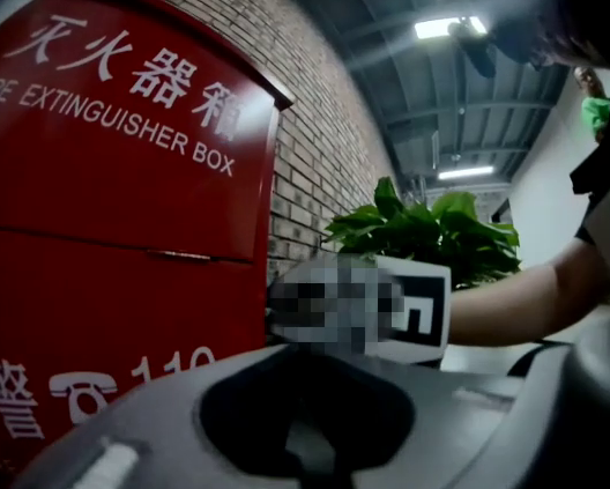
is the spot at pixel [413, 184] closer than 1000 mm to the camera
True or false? false
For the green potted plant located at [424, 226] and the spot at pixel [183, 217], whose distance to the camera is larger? the green potted plant located at [424, 226]
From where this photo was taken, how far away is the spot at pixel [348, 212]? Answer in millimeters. 980 mm
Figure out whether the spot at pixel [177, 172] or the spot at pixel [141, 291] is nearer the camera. the spot at pixel [141, 291]
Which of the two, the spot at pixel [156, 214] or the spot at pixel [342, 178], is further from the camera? the spot at pixel [342, 178]
